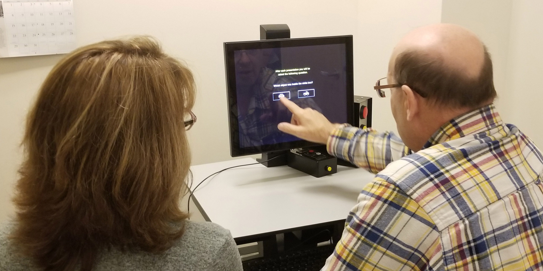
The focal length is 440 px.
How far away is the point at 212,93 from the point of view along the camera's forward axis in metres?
2.62

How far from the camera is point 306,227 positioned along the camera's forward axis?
136 cm

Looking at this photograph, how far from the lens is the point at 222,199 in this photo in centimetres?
156

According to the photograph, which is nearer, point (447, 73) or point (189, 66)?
point (447, 73)

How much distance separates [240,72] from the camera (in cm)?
158

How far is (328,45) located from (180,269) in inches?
43.7

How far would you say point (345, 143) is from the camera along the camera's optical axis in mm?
1647

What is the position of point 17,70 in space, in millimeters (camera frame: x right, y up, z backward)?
(-1306, 334, -2268)

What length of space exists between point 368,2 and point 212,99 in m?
1.13

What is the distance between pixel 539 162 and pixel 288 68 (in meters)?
0.87

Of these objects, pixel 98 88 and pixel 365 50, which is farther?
pixel 365 50

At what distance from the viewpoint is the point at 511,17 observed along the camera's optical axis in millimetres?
2080

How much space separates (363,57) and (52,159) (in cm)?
229

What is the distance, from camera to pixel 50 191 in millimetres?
780

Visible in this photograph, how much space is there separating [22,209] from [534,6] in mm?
2123

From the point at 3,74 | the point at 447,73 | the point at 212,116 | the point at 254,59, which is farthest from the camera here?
the point at 212,116

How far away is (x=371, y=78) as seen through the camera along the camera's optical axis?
2721mm

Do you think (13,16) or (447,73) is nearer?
(447,73)

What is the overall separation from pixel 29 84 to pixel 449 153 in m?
2.15

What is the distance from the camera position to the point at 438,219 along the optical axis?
907mm

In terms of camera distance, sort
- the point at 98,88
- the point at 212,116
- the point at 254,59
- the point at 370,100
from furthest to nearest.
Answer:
1. the point at 212,116
2. the point at 370,100
3. the point at 254,59
4. the point at 98,88

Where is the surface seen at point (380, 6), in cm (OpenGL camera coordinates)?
(64, 76, -258)

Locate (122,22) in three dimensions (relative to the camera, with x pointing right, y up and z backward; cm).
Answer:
(-80, 61, -237)
